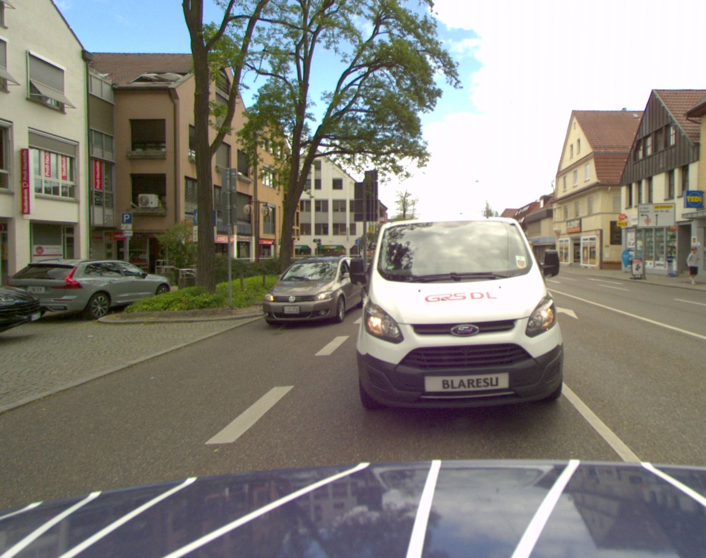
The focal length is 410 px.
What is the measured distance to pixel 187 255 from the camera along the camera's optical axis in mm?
23443

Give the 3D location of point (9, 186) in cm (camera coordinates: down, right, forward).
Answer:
(-399, -1386, 2045)

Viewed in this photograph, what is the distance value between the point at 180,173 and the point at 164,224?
10.4 ft

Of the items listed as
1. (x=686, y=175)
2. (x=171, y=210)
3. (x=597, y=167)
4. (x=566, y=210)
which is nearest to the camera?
(x=686, y=175)

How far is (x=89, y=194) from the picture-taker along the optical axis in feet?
78.5

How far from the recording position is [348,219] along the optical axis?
60597 millimetres

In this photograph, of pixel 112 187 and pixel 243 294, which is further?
pixel 112 187

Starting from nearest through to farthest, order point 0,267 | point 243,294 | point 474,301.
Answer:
point 474,301 → point 243,294 → point 0,267

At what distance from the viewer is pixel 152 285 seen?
15324 millimetres

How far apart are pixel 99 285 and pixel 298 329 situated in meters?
6.52

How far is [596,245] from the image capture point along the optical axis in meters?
31.4

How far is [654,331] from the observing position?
6879 millimetres

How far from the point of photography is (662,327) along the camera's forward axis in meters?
7.26

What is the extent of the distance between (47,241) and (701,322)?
29007 mm

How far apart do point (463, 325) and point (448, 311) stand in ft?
0.80

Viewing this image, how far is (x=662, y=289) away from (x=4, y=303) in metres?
20.3

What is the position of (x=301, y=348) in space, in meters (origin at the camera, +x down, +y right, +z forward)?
(1.26, -0.81, 7.96)

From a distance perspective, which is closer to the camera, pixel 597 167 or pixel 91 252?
pixel 91 252

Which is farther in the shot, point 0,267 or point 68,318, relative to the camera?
point 0,267

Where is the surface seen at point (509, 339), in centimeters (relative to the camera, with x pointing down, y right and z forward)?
(48, 125, 305)

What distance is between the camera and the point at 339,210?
200ft

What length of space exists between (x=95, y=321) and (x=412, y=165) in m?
13.0

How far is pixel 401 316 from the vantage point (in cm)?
349
